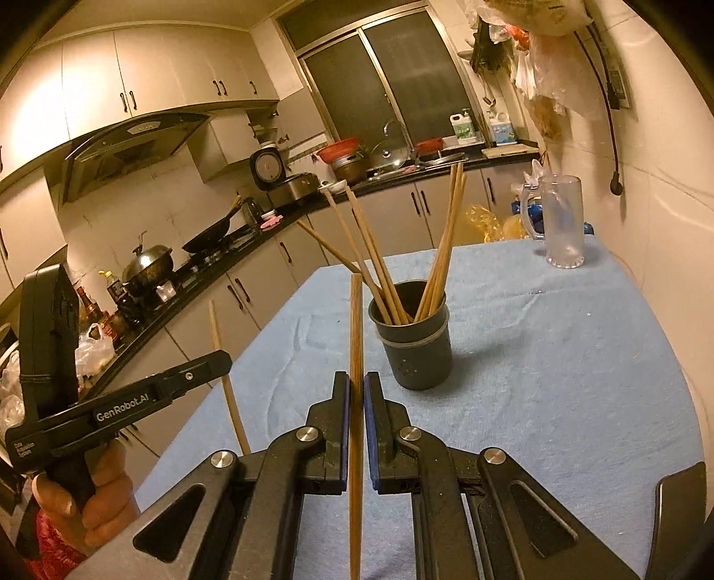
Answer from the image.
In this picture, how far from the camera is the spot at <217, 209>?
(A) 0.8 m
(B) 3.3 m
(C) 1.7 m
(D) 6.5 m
C

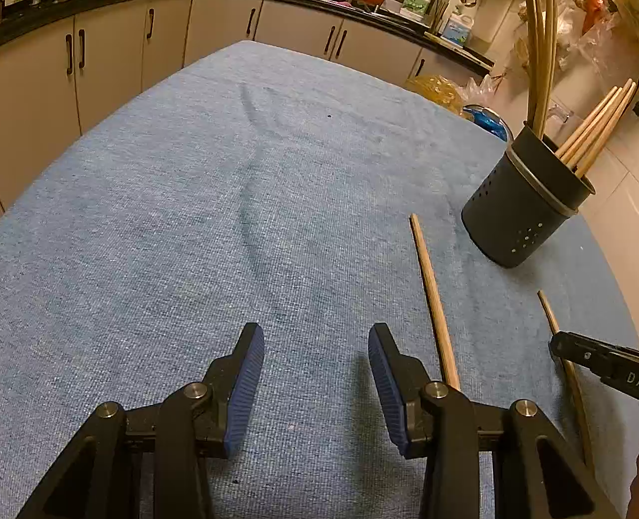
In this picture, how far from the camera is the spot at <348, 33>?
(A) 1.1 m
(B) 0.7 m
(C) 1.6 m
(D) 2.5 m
A

